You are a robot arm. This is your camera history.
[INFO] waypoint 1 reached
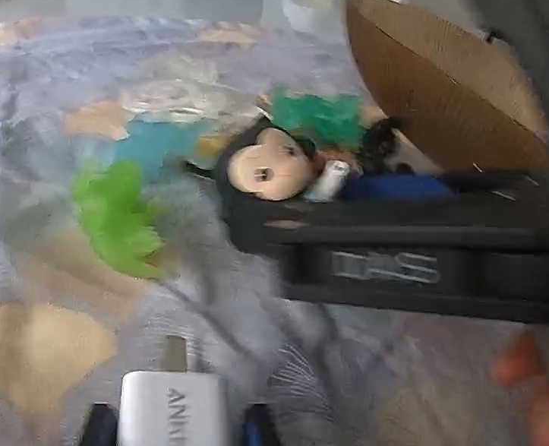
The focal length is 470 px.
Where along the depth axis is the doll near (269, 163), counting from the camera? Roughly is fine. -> The doll near (269, 163) sits about 18 centimeters away.
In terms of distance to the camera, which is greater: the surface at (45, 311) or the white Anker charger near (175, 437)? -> I think the surface at (45, 311).
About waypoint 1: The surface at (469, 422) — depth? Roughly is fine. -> That's 16 centimeters.
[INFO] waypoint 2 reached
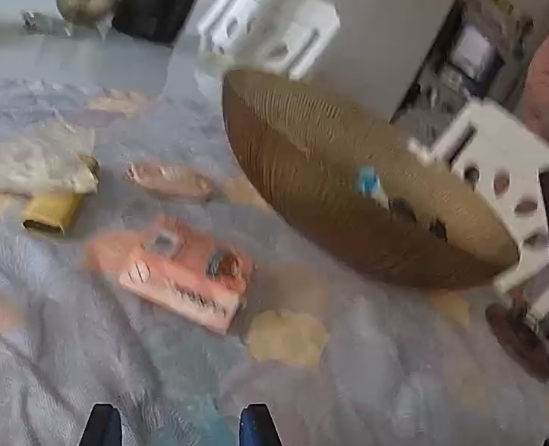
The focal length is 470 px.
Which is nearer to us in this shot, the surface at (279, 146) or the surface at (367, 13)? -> the surface at (279, 146)
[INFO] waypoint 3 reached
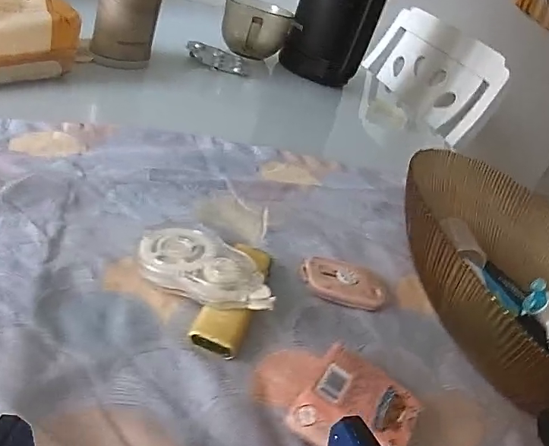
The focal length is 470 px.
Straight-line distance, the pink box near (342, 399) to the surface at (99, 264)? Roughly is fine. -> Approximately 14 centimeters.
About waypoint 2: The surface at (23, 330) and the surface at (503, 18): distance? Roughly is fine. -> Close to 498 centimeters.
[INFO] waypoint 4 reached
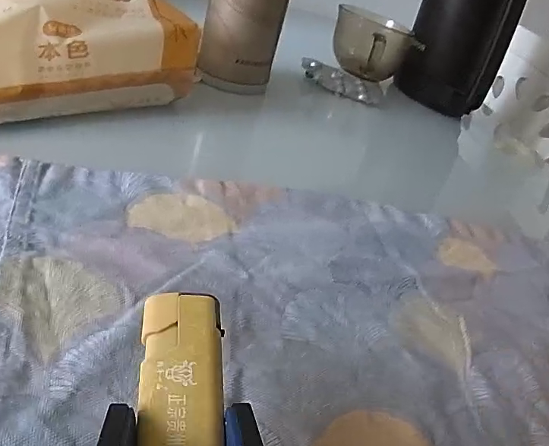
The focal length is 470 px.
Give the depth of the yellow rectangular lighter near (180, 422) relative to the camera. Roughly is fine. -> Somewhere near 11 centimeters.
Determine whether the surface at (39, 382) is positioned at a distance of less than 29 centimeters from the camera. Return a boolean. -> true
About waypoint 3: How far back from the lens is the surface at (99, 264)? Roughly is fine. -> It's roughly 23 centimeters from the lens.
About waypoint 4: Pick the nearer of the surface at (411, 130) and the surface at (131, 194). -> That would be the surface at (131, 194).
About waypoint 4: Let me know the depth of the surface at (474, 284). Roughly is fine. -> It's 28 centimeters away.
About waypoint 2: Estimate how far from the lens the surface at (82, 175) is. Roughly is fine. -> 23 centimeters from the camera.
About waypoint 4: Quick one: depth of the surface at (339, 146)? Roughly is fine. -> I'd say 37 centimeters.
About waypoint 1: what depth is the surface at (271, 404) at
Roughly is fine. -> Estimated at 14 centimeters.
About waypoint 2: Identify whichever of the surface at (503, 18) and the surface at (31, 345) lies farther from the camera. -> The surface at (503, 18) is deeper.
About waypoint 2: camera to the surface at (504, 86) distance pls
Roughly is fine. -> It's roughly 463 centimeters from the lens.
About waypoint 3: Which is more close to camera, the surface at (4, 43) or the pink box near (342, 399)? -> The closer one is the pink box near (342, 399).
